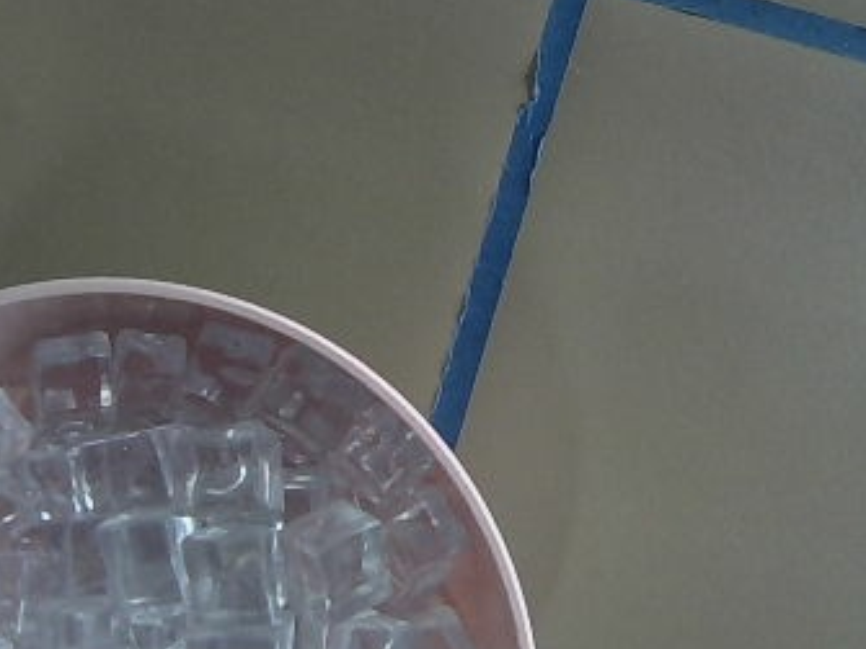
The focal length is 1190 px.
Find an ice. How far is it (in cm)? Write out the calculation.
Position in the image: (334, 546)
Opposite edges: (333, 502), (340, 616)
Size in pixels = √((340 - 333)² + (616 - 502)²) = 114 px
Actual size ≈ 3.0 cm
Depth = focal length × actual size / size in pixels = 1190 × 3.0 / 114 = 31.3 cm
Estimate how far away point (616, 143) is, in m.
0.37
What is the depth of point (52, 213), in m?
0.38
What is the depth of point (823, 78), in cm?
36.4
